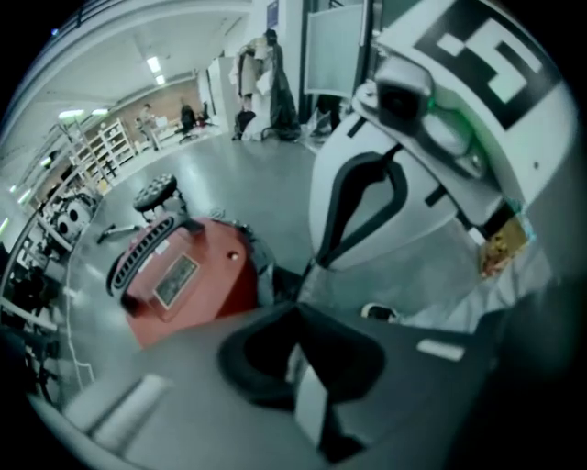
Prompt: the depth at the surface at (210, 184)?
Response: 1016 millimeters.

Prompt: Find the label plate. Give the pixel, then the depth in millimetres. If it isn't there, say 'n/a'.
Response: (188, 274), 130 millimeters

